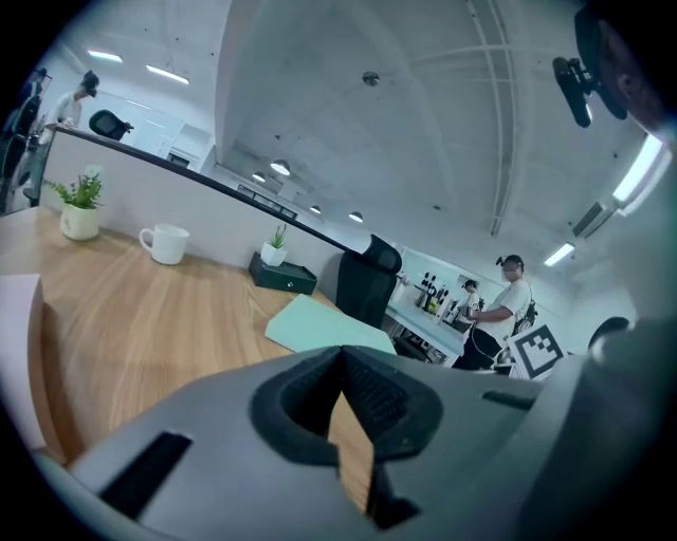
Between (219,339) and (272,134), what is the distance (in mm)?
4919

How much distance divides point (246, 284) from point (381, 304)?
0.81 meters

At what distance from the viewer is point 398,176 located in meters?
3.54

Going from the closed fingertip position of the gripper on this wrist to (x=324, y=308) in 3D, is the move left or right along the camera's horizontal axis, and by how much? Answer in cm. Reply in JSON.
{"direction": "left", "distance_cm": 5.4}

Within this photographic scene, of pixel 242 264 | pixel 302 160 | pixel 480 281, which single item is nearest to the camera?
pixel 242 264

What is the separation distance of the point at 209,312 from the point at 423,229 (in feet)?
17.59

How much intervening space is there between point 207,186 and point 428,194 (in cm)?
456.6

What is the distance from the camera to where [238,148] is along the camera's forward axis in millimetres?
3642

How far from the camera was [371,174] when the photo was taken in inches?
153.73

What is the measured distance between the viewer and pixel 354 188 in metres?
4.93

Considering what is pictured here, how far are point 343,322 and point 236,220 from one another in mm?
492

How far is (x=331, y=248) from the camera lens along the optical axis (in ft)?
2.65

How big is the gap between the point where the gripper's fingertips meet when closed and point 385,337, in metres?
0.43

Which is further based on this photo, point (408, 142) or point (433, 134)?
point (408, 142)

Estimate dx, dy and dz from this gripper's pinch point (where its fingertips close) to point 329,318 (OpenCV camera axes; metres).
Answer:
(-0.034, 0.093, 0.325)

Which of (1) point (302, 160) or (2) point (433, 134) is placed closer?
(2) point (433, 134)

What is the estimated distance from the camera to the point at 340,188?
5.25 meters

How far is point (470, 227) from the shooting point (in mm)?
3712

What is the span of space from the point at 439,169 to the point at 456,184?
539 millimetres

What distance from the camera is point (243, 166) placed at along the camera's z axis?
4341 millimetres

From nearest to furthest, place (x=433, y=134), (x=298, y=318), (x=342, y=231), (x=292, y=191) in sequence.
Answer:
(x=298, y=318) → (x=433, y=134) → (x=292, y=191) → (x=342, y=231)

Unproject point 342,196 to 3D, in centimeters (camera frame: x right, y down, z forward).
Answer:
(12.6, -263.2, 562.7)

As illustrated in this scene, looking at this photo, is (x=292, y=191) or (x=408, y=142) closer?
(x=408, y=142)

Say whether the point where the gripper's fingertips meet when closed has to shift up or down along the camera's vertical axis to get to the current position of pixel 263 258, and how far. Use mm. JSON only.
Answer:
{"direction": "up", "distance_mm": 83}

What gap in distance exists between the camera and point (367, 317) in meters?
0.93

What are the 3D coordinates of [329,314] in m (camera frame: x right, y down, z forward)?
(-0.028, 0.143, 0.465)

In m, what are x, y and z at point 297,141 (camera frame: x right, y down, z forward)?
(-1.044, -3.211, 3.378)
